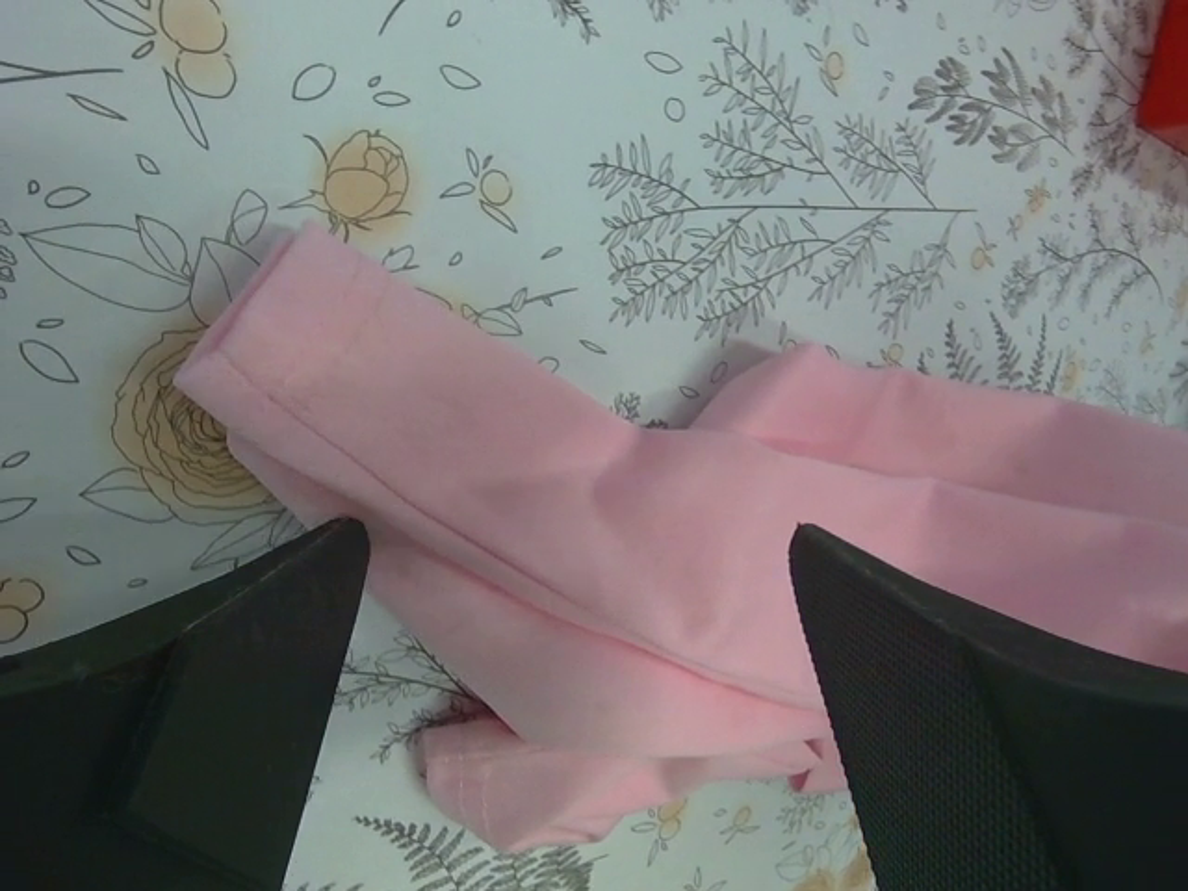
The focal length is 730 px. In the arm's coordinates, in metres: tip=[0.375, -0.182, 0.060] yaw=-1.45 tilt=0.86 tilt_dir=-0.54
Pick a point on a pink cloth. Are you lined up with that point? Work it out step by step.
Pink cloth: at (587, 561)
Going straight down, the gripper lands at: (528, 517)
Error right in the picture ≈ 0.013 m
Error up in the picture ≈ -0.012 m
Picture right, in the arm's axes = (cos(yaw), sin(yaw)) = (cos(-1.45), sin(-1.45)) = (0.121, -0.993)
Picture up, in the arm's axes = (-sin(yaw), cos(yaw)) = (0.993, 0.121)
Move = error right × picture right + error up × picture up = 0.013 × (0.121, -0.993) + (-0.012) × (0.993, 0.121) = (-0.010, -0.014) m
New position = tip + move = (0.375, -0.182) + (-0.010, -0.014) = (0.365, -0.196) m
Distance to move = √((-0.010)² + (-0.014)²) = 0.017 m
Lined up (within 0.02 m)? 0.017 < 0.02, so yes
